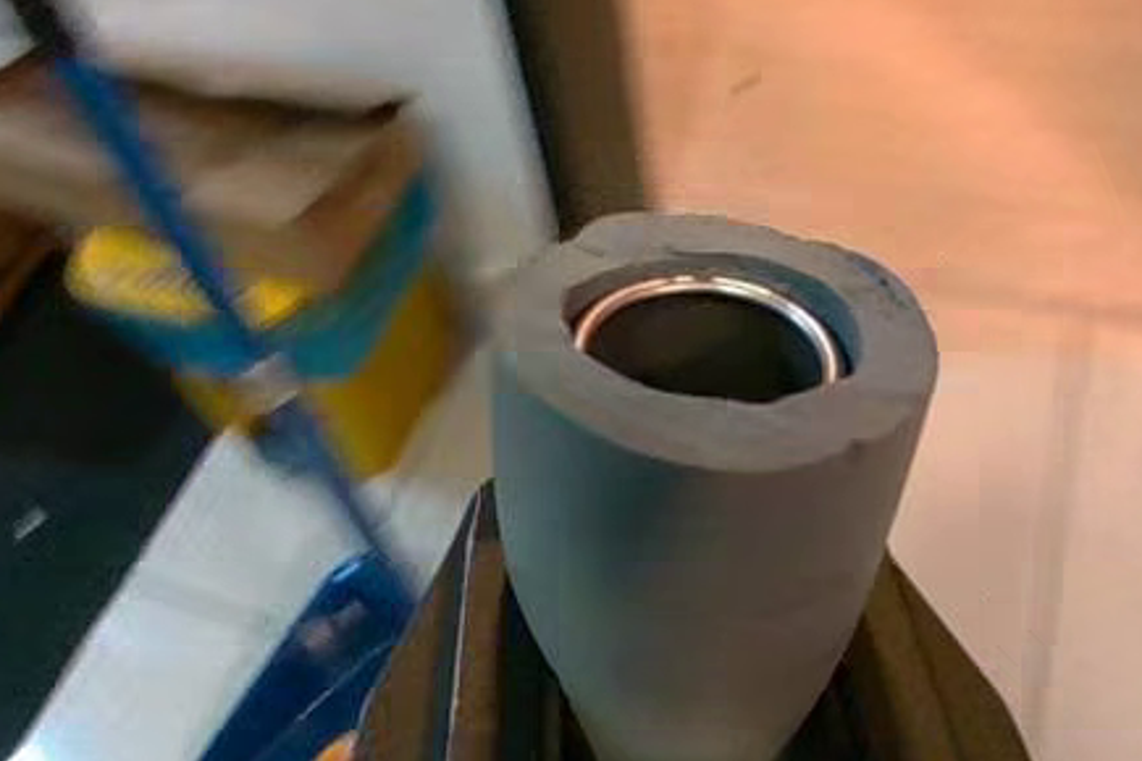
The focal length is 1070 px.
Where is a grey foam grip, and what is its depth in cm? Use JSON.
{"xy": [697, 536], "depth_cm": 6.0}
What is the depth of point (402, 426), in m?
1.066
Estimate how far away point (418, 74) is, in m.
0.889
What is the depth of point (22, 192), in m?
0.934
